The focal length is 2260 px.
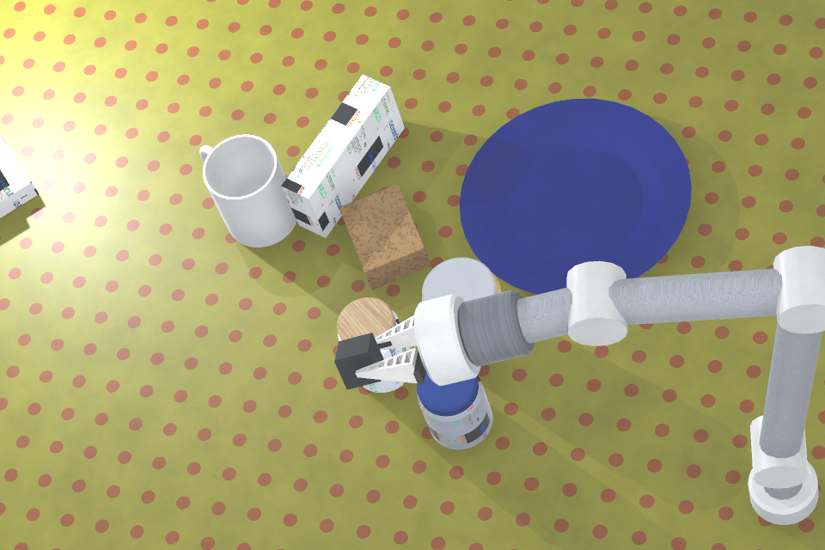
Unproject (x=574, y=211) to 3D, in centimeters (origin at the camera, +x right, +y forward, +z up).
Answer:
(18.5, 259.2, 7.2)

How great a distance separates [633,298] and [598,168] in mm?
600

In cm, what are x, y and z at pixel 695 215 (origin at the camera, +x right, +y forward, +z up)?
(32.1, 256.4, 6.8)

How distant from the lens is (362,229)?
258.9cm

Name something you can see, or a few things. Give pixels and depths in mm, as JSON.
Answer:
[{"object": "box", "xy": [385, 236], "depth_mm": 2578}, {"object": "plate", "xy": [574, 193], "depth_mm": 2604}]

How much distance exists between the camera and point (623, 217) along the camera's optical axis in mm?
2576

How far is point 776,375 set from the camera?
2115mm

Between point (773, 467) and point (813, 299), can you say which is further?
point (773, 467)

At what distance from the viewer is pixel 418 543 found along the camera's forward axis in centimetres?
242.8

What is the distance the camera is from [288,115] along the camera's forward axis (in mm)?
2741

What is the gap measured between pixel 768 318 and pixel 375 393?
1.453 ft

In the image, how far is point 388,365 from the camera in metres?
2.097

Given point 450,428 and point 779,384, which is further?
point 450,428

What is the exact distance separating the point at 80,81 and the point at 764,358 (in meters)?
0.939

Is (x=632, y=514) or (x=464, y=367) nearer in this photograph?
(x=464, y=367)

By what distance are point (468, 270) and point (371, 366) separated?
379 millimetres

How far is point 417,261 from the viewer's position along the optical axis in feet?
8.457

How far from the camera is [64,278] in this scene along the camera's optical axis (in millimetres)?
2685
